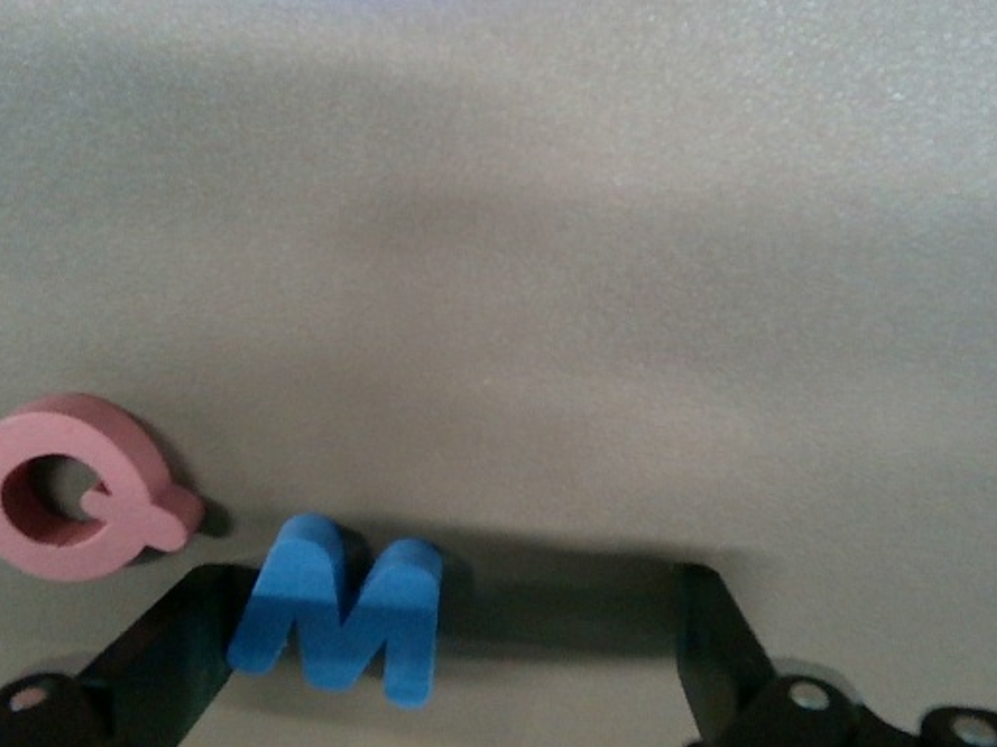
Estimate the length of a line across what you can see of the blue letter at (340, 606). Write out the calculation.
Physical size ≈ 3.3 cm
Edges: (254, 587), (435, 627)
Apparent size = √((435 - 254)² + (627 - 587)²) = 185 px
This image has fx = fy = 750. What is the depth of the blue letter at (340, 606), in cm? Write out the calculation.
Distance from the camera = focal length × physical size / apparent size = 750 × 3.3 / 185 = 13.4 cm
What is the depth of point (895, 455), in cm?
13.5
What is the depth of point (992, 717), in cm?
9.6
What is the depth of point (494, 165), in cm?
12.0
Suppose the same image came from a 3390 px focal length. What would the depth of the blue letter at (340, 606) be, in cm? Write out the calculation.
Distance from the camera = focal length × physical size / apparent size = 3390 × 3.3 / 185 = 60.5 cm
